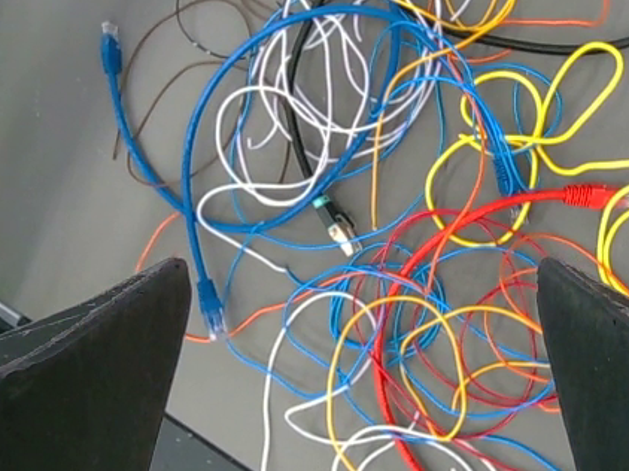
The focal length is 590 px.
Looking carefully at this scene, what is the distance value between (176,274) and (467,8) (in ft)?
0.999

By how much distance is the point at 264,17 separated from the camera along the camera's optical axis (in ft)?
1.409

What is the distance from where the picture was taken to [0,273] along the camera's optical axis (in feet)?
1.703

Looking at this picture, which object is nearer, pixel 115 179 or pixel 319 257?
pixel 319 257

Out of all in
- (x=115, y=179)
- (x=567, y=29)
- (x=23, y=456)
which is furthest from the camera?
(x=115, y=179)

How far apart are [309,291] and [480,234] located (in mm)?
122

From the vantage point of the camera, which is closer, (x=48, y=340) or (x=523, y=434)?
(x=48, y=340)

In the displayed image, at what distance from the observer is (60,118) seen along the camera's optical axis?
19.78 inches

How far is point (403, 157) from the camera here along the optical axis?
38.1 centimetres

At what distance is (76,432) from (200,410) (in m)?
0.351

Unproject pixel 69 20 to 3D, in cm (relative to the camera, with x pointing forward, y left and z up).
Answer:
(50.5, 20.7, 18.3)

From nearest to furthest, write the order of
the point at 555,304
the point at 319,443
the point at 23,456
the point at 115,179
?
the point at 23,456
the point at 555,304
the point at 319,443
the point at 115,179

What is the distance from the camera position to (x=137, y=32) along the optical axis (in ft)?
1.559

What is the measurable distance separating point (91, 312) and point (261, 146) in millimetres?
324

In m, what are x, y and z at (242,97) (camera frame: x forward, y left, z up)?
(0.432, 0.052, 0.102)

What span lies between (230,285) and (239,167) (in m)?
0.085

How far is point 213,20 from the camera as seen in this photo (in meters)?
0.447

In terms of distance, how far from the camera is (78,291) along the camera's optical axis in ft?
1.594

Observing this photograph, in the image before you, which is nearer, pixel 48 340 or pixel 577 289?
pixel 48 340

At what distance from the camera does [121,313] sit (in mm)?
114

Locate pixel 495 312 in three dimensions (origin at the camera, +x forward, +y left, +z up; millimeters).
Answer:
(353, -112, -47)

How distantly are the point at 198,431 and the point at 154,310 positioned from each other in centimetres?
33.1

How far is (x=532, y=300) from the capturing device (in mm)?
344
